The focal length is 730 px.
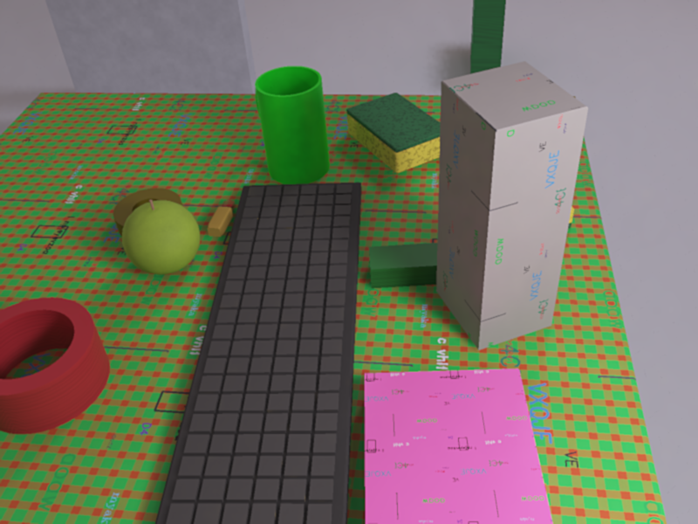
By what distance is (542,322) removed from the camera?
0.618 meters

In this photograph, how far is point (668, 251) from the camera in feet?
5.464

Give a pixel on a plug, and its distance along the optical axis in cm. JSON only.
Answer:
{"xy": [221, 218], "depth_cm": 75.2}

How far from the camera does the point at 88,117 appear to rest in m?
0.966

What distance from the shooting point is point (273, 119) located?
764 millimetres

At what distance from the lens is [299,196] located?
2.532 feet

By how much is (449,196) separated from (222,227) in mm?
272

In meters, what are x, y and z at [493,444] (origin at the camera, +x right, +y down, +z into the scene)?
(0.102, 0.128, 0.511)

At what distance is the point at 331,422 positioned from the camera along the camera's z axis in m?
0.542

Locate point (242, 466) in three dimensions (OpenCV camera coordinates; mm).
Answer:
(-76, 146, 517)

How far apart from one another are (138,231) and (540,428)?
1.280ft

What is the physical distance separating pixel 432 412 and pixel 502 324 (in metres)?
0.109

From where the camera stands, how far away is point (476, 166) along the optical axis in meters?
0.514

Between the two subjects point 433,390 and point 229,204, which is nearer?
point 433,390

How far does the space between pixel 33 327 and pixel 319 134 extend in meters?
0.350

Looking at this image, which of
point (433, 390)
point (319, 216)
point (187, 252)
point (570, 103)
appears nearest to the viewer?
point (570, 103)

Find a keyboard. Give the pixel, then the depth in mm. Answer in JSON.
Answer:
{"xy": [275, 367], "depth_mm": 587}

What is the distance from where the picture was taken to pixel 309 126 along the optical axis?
77.2cm

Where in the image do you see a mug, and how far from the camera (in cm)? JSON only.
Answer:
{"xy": [293, 124], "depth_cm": 76.4}

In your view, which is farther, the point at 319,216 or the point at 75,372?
the point at 319,216
